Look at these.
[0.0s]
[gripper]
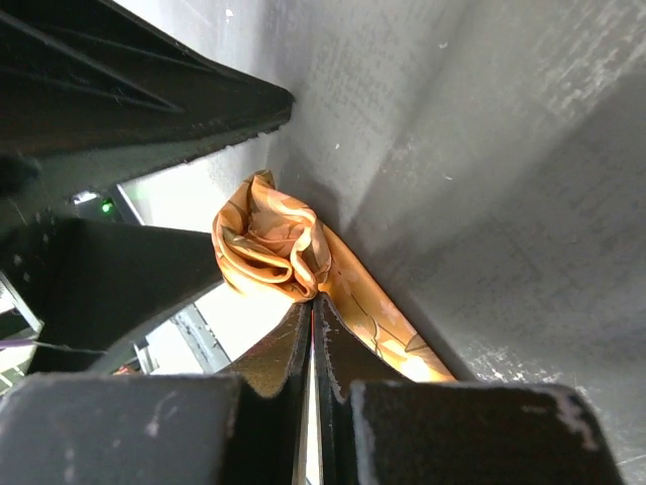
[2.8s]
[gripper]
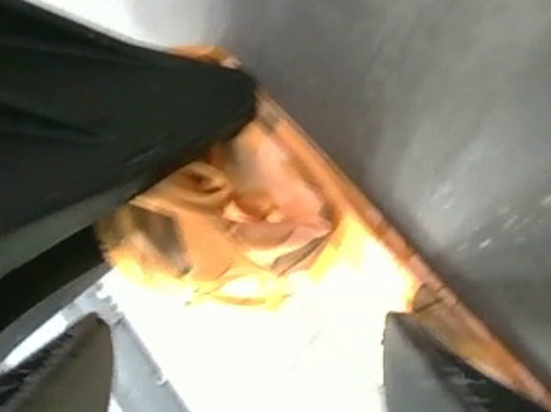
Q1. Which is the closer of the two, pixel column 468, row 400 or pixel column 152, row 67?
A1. pixel column 468, row 400

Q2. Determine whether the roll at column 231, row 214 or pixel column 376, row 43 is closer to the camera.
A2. pixel column 376, row 43

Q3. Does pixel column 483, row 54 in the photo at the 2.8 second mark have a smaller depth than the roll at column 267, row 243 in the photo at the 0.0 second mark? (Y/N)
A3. Y

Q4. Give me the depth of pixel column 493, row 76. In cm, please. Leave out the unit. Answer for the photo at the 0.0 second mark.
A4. 7.6

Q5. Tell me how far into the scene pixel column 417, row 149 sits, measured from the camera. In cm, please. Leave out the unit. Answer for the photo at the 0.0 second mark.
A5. 9.8

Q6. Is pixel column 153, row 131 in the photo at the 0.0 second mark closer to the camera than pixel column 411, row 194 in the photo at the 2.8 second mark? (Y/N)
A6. Y

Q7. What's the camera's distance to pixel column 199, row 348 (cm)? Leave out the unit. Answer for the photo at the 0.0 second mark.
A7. 41.6

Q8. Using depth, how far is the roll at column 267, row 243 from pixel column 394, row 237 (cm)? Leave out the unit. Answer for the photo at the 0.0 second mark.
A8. 4.5

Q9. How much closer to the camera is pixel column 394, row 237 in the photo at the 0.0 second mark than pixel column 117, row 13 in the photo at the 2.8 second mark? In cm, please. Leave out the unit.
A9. 8.8

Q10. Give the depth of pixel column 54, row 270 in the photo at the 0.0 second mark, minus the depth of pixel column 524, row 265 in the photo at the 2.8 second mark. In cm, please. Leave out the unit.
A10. 3.8

